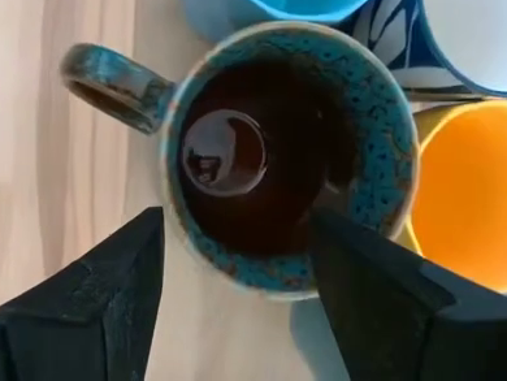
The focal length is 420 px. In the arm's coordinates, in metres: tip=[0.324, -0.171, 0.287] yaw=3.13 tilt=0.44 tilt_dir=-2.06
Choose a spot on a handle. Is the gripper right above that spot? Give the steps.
Handle: at (107, 79)
Where the gripper would land: (146, 179)
Error right in the image: about -0.035 m
Error up in the image: about 0.045 m
Image right, in the arm's axes = (cos(yaw), sin(yaw)) = (cos(3.13), sin(3.13)) = (-1.000, 0.012)
Image up, in the arm's axes = (-sin(yaw), cos(yaw)) = (-0.012, -1.000)
Move = error right * image right + error up * image up = -0.035 * (-1.000, 0.012) + 0.045 * (-0.012, -1.000) = (0.034, -0.045) m
Goal = tip + move = (0.324, -0.171) + (0.034, -0.045) = (0.358, -0.216) m
Length of the move = sqrt(0.034^2 + (-0.045)^2) = 0.056 m
Lined up (within 0.02 m)? 0.056 >= 0.02, so no
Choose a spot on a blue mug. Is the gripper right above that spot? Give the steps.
Blue mug: at (473, 27)
Where the gripper would land: (146, 179)
Error right in the image: about 0.110 m
Error up in the image: about 0.069 m
Image right, in the arm's axes = (cos(yaw), sin(yaw)) = (cos(3.13), sin(3.13)) = (-1.000, 0.012)
Image up, in the arm's axes = (-sin(yaw), cos(yaw)) = (-0.012, -1.000)
Move = error right * image right + error up * image up = 0.110 * (-1.000, 0.012) + 0.069 * (-0.012, -1.000) = (-0.111, -0.068) m
Goal = tip + move = (0.324, -0.171) + (-0.111, -0.068) = (0.213, -0.239) m
Length of the move = sqrt((-0.111)^2 + (-0.068)^2) = 0.130 m
Lined up (within 0.02 m)? 0.130 >= 0.02, so no
